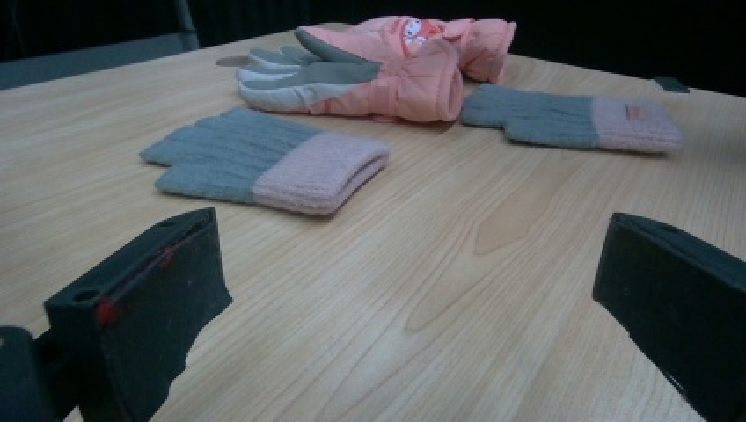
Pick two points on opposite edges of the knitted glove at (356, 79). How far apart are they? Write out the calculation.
Real span ≈ 19.6 cm
Edges: (238, 76), (461, 82)
Apparent span = √((461 - 238)² + (82 - 76)²) = 223 px
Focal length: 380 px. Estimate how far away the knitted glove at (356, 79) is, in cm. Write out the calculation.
Depth = focal length · real span / apparent span = 380 · 19.6 / 223 = 33.4 cm
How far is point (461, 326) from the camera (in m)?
0.16
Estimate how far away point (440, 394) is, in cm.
13.3
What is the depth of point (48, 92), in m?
0.38
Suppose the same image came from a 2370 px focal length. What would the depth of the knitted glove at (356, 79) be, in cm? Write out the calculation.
Depth = focal length · real span / apparent span = 2370 · 19.6 / 223 = 208.3 cm
